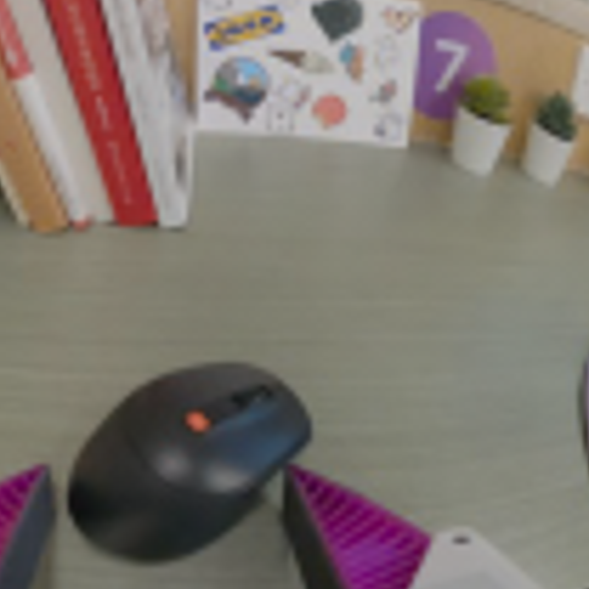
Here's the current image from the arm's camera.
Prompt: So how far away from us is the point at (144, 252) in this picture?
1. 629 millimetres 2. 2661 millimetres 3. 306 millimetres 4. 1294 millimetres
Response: 3

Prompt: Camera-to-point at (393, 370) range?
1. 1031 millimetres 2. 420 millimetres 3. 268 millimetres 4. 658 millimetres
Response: 3

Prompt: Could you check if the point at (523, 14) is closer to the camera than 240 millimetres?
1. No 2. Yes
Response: 1

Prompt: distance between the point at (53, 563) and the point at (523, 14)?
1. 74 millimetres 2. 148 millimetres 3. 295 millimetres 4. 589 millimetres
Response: 4

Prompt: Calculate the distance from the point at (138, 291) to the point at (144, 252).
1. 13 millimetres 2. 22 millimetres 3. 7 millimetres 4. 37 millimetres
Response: 4

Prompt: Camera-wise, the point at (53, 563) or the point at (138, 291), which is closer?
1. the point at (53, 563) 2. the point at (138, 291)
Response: 1

